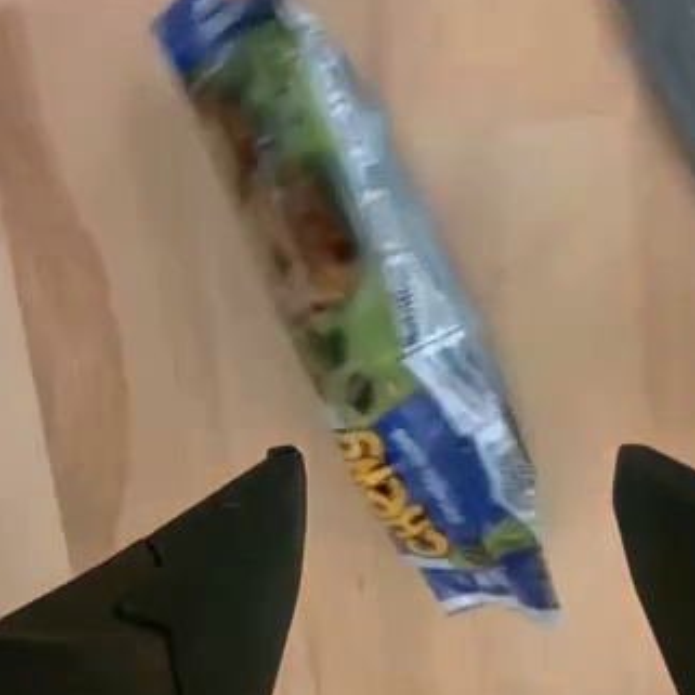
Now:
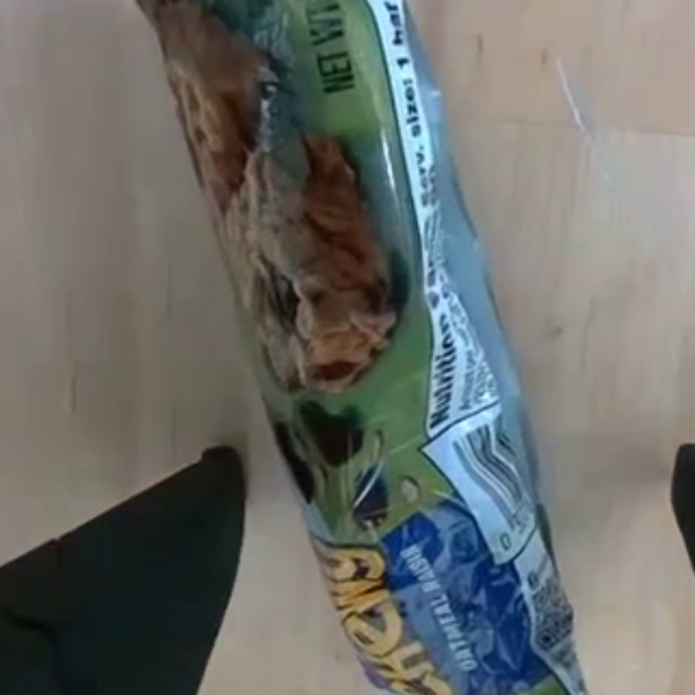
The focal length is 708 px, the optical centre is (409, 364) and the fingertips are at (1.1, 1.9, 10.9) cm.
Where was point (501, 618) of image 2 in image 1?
[476, 477]
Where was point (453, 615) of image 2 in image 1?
[439, 482]
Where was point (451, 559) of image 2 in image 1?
[430, 438]
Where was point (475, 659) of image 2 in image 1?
[460, 514]
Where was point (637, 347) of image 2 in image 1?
[567, 280]
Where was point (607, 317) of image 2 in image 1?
[539, 260]
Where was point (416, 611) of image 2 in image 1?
[411, 481]
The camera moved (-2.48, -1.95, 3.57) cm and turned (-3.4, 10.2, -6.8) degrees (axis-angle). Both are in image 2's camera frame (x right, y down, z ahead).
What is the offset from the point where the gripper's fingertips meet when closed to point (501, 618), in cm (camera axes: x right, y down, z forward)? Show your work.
In image 1: (476, 477)
Lens distortion: small
With the camera's turn undone = (476, 477) rotated by (3.4, -10.2, 6.8) degrees = (339, 434)
Disparity in y = 434 - 618 = -184 px
Pixels from centre = 434 - 364 = 70 px
Depth = (focal length * move down - pixels from centre * move ahead) / disparity = (708 * (-1.95) - 70 * 3.57) / (-184) = (-1380.6 - 249.9) / (-184) = -1630.5 / (-184) = 8.9 cm
Right of the camera = (x - centre x) * depth / focal length = (501 - 409) * 8.9 / 708 = 1.2 cm
Down from the camera = (y - centre y) * depth / focal length = (618 - 364) * 8.9 / 708 = 3.2 cm
Offset = (right, down, depth) - fingertips = (1.2, 3.2, 8.9) - (1.1, 1.9, 10.9) = (0.1, 1.3, -2.0) cm
Between the fingers? yes
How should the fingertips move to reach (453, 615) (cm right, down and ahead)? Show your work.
In image 1: (439, 482)
Lens distortion: small
With the camera's turn undone = (439, 482) rotated by (3.4, -10.2, 6.8) degrees = (301, 435)
Disparity in y = 435 - 615 = -180 px
Pixels from centre = 435 - 364 = 71 px
Depth = (focal length * move down - pixels from centre * move ahead) / disparity = (708 * (-1.95) - 71 * 3.57) / (-180) = (-1380.6 - 253.47) / (-180) = -1634.07 / (-180) = 9.1 cm
Right of the camera = (x - centre x) * depth / focal length = (453 - 409) * 9.1 / 708 = 0.6 cm
Down from the camera = (y - centre y) * depth / focal length = (615 - 364) * 9.1 / 708 = 3.2 cm
Offset = (right, down, depth) - fingertips = (0.6, 3.2, 9.1) - (1.1, 1.9, 10.9) = (-0.5, 1.3, -1.8) cm
Between the fingers? yes
